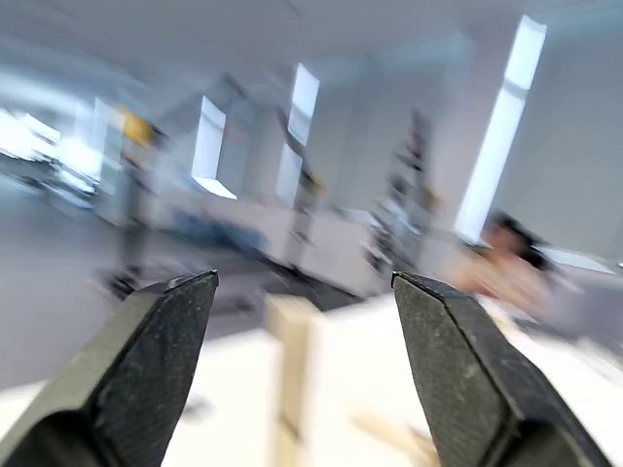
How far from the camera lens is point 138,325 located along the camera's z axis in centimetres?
6.1

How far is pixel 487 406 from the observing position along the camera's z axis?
54mm

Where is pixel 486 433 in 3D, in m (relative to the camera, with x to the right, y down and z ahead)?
(0.032, 0.032, 0.053)

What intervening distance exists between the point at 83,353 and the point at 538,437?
7.9 centimetres

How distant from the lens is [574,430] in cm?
4.3

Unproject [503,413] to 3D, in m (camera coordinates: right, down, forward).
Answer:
(0.032, 0.027, 0.049)

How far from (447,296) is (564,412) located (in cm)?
3.0

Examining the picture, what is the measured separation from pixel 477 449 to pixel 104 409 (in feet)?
0.220

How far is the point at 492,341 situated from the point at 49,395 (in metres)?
0.079

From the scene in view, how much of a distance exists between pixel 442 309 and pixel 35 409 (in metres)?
0.078

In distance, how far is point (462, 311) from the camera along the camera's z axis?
67mm

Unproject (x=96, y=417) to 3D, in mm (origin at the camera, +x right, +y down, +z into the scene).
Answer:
(-35, 26, 47)

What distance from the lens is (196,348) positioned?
0.085 meters

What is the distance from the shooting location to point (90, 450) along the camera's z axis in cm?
4.8

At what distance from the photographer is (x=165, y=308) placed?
0.068 m

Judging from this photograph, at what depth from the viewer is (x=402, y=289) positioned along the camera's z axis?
0.093 meters

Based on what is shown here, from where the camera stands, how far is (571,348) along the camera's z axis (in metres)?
0.841
